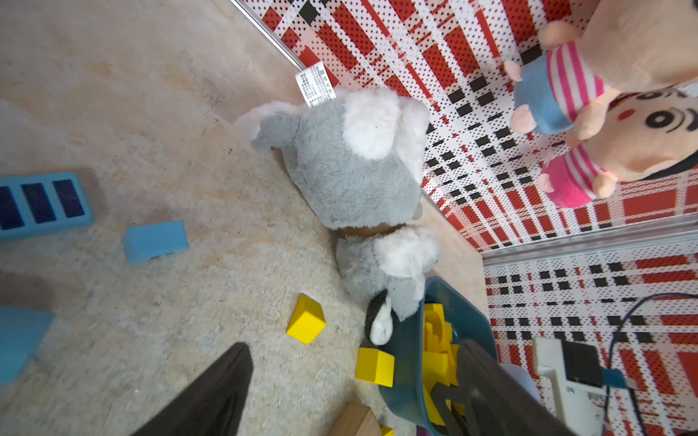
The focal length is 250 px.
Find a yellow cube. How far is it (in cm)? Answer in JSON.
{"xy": [374, 366], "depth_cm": 26.2}
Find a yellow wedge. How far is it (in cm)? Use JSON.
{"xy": [306, 319], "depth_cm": 23.0}
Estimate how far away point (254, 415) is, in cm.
19.2
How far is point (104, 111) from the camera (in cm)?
17.4
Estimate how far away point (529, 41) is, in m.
0.320
